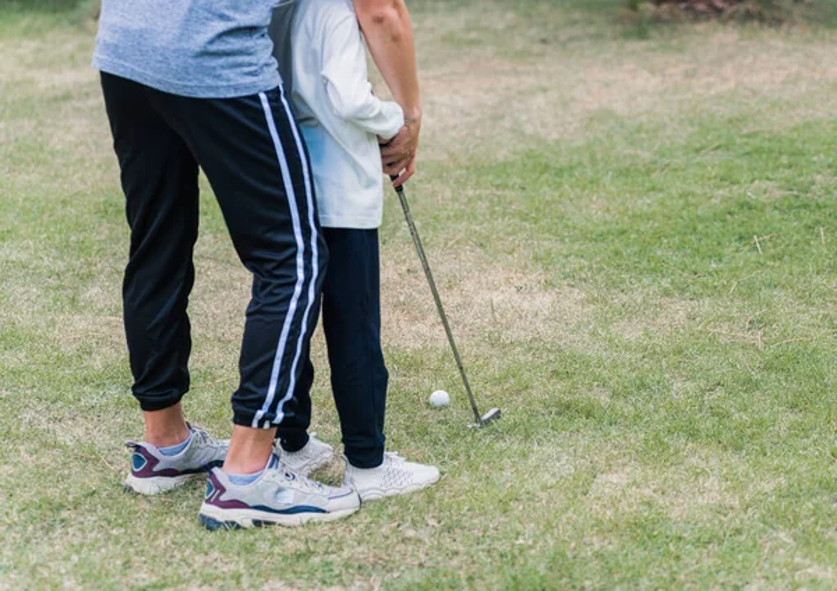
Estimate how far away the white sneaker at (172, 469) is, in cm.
307.0
